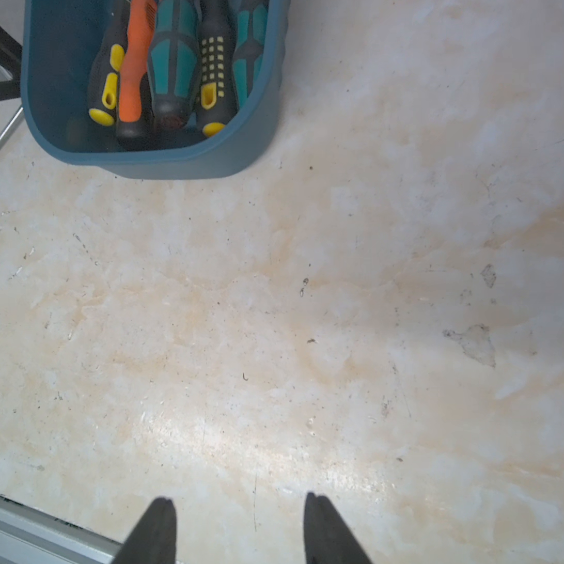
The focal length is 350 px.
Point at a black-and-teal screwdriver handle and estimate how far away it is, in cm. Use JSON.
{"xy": [243, 62], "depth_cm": 20.8}
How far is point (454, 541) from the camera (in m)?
0.202
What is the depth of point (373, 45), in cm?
21.5
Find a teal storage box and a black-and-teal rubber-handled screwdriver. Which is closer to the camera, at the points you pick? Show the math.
Teal storage box: pixel (67, 11), depth ≈ 23.1 cm
Black-and-teal rubber-handled screwdriver: pixel (173, 58), depth ≈ 19.5 cm
Comparison: 19.5 < 23.1
Answer: black-and-teal rubber-handled screwdriver
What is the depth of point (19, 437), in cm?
30.4
